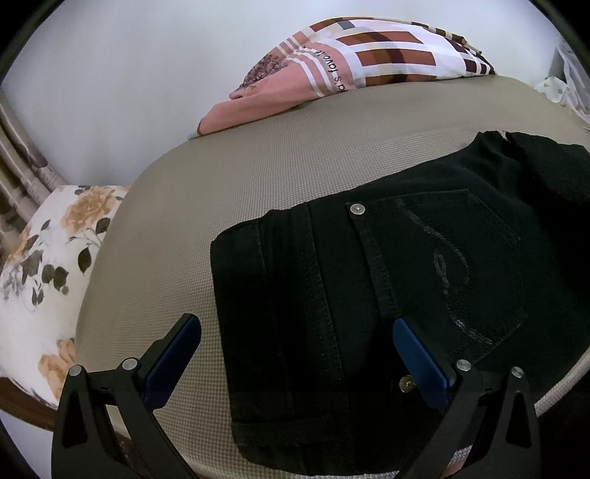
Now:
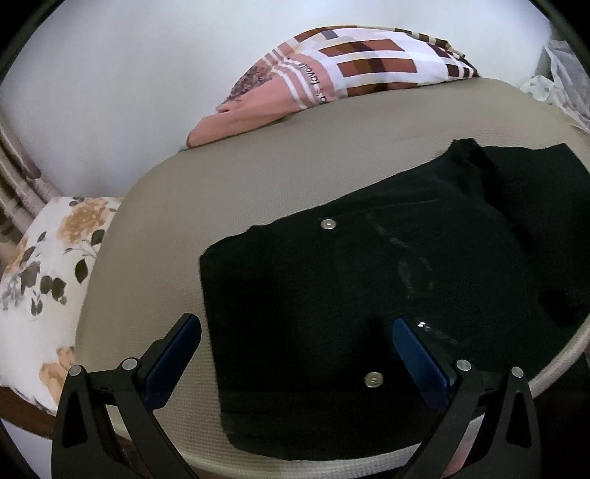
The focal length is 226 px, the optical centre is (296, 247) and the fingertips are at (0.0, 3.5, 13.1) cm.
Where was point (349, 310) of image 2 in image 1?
[381, 304]
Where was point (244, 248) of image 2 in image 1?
[261, 234]
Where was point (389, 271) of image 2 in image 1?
[424, 263]
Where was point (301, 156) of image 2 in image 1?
[319, 143]
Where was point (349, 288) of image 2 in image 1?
[381, 280]
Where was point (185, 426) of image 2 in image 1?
[187, 426]
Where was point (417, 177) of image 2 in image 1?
[446, 166]
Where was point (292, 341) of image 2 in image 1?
[315, 339]
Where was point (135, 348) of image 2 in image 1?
[137, 346]
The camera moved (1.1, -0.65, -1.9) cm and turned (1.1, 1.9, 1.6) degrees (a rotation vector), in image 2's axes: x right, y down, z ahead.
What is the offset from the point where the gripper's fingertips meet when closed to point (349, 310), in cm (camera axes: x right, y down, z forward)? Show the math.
In image 1: (381, 304)
Lens distortion: too large to triangulate
Depth ≈ 13.7 cm
Right of the camera ≈ 3.3 cm
Down from the camera ≈ 4.0 cm
Offset = (right, down, depth) - fingertips = (3.3, 4.0, 13.7) - (0.0, 3.5, 13.1) = (3.3, 0.5, 0.6) cm
Between the fingers? maybe
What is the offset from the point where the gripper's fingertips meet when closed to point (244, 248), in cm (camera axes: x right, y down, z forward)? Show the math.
In image 1: (261, 234)
Lens distortion: small
With the camera's turn undone = (261, 234) rotated by (-1.1, -1.9, -1.6) degrees = (253, 239)
Parallax in x = 253 - 244 = 9 px, too small to triangulate
Depth ≈ 17.3 cm
Right of the camera = (x - centre x) * depth / focal length = (244 - 296) * 17.3 / 226 = -4.0 cm
Down from the camera = (y - centre y) * depth / focal length = (248 - 247) * 17.3 / 226 = 0.1 cm
Offset = (right, down, depth) - fingertips = (-4.0, 0.1, 17.3) - (0.0, 3.5, 13.1) = (-4.0, -3.4, 4.2) cm
Between the fingers? no
